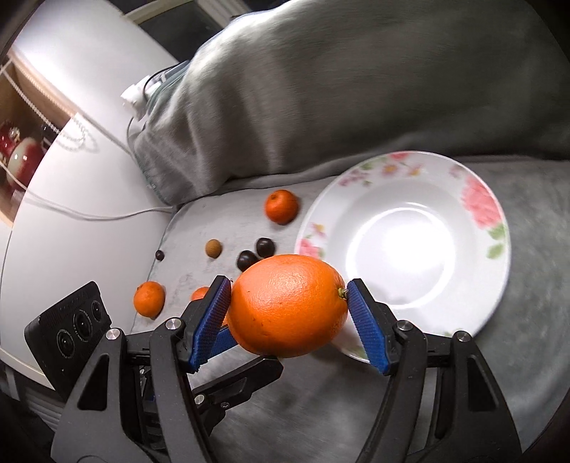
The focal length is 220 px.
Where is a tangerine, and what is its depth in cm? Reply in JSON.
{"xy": [281, 204], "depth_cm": 24.8}
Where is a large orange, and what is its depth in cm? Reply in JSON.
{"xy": [288, 307], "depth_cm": 10.5}
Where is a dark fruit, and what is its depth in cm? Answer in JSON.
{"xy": [264, 246], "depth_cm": 24.7}
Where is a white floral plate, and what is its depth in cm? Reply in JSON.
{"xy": [412, 224], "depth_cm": 16.7}
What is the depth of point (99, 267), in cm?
35.4
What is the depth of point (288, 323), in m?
0.101
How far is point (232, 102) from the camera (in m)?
0.213
